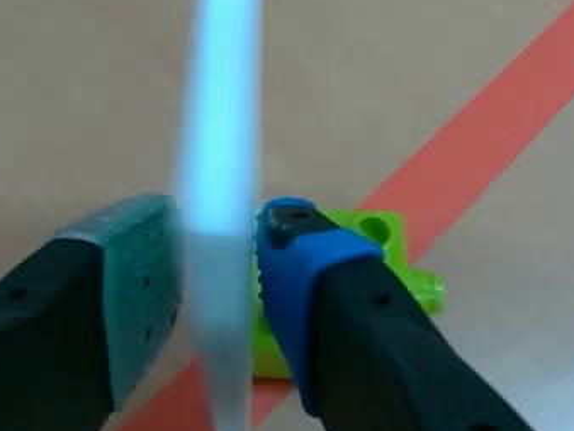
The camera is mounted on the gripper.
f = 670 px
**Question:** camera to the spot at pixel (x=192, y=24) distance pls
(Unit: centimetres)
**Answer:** 21 centimetres

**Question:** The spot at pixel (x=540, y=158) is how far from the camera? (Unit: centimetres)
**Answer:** 19 centimetres

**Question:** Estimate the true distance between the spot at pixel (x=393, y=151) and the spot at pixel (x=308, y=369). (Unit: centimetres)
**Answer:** 10 centimetres

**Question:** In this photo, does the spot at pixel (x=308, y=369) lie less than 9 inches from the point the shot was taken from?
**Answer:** yep

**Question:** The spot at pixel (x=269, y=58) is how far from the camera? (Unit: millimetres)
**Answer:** 202 millimetres

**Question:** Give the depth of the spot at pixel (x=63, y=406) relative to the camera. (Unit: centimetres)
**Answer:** 9 centimetres

